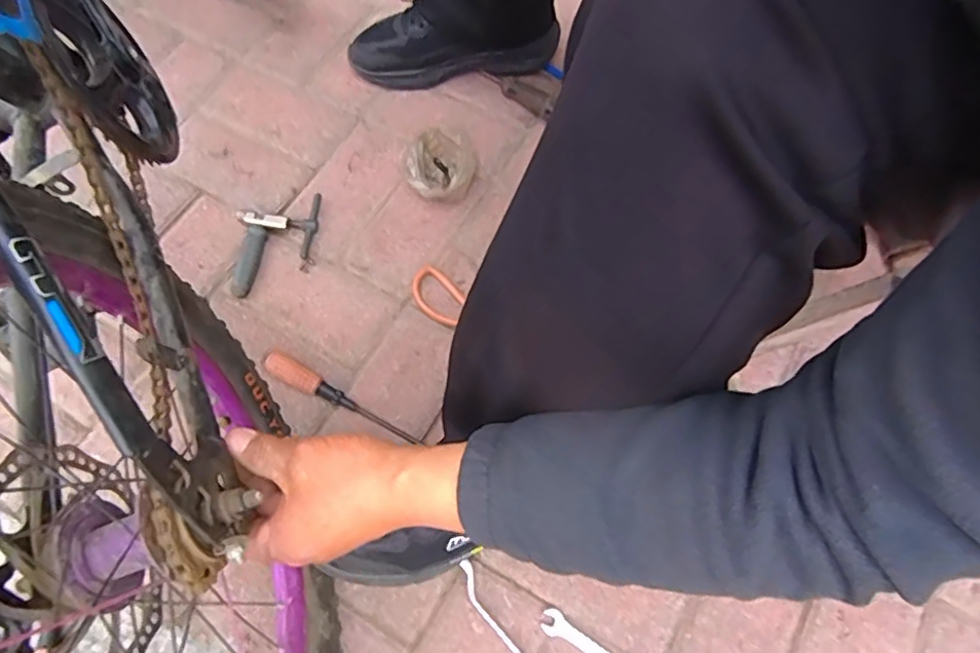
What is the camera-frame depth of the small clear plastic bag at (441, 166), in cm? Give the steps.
Opposite edges: (438, 128), (438, 201)
Physical size across the line of sight ≈ 8.9 cm
Apparent size = 201 - 128 = 73 px
Focal length ≈ 600 px
Distance = focal length · physical size / apparent size = 600 · 8.9 / 73 = 73.2 cm
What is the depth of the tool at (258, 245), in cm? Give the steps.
Opposite edges: (320, 194), (235, 297)
Physical size across the line of sight ≈ 15.7 cm
Apparent size = √((320 - 235)² + (297 - 194)²) = 134 px
Distance = focal length · physical size / apparent size = 600 · 15.7 / 134 = 70.3 cm
